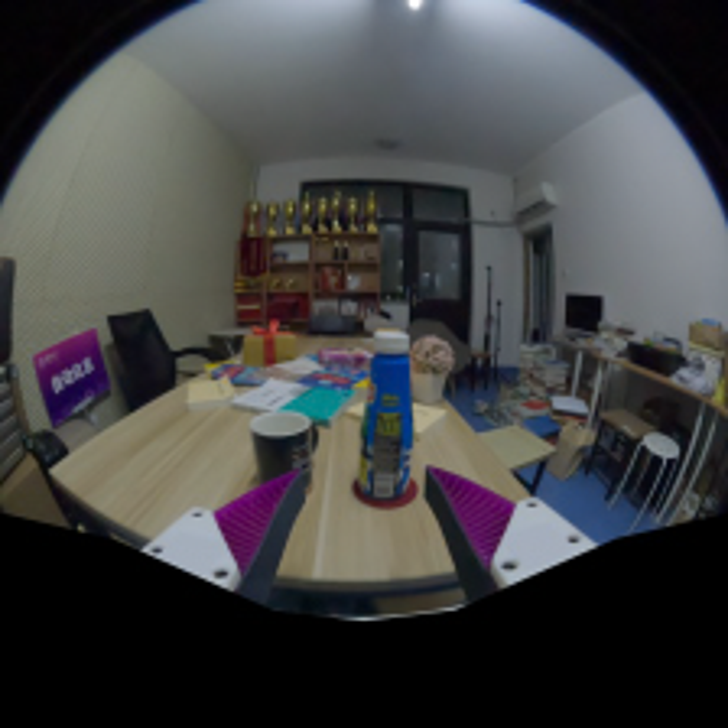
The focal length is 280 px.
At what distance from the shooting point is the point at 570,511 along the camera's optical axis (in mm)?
1125

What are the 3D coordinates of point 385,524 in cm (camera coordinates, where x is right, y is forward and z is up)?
(2.4, 30.7, -19.9)

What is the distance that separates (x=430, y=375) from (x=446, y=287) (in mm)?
3166

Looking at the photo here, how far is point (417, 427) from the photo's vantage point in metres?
0.574

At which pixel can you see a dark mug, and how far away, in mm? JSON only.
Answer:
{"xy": [284, 443], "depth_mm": 334}

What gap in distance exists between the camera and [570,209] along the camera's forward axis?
82.24 inches

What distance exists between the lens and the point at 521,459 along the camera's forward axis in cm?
96.7

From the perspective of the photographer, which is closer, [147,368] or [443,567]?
[443,567]

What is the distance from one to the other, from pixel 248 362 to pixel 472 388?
2.942m

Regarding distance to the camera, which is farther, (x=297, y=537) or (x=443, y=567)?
(x=297, y=537)

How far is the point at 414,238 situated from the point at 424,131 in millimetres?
1483

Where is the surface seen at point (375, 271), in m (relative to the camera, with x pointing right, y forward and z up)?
(0.118, 3.381, 1.122)

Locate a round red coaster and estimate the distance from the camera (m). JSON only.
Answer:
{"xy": [385, 502], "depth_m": 0.338}

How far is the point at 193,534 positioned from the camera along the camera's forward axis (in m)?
0.070

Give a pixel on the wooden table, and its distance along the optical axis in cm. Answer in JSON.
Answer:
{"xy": [196, 456], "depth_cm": 41.8}

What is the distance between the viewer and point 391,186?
328.5 centimetres

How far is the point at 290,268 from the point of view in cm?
333.2

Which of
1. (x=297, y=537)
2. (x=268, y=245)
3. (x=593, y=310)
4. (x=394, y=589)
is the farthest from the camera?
(x=268, y=245)

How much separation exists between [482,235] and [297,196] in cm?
257.7

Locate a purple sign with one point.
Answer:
(73, 378)

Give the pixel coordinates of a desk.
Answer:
(651, 375)

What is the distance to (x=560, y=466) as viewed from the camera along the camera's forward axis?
1471mm

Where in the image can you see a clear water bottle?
(388, 424)
